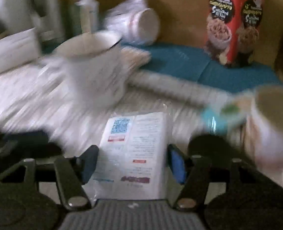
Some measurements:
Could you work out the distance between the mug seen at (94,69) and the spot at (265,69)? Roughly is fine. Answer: Looks like 0.34 m.
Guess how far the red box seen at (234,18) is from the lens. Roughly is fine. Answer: It's 0.26 m away.
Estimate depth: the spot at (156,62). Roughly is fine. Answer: 0.34 m, roughly.
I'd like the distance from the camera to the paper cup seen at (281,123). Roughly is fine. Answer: I'd estimate 0.14 m.
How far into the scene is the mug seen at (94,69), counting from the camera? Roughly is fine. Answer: The camera is 0.20 m from the mug seen at (94,69).
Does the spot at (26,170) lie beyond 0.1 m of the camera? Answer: nope
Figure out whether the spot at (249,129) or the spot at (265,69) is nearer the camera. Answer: It looks like the spot at (249,129) is nearer.
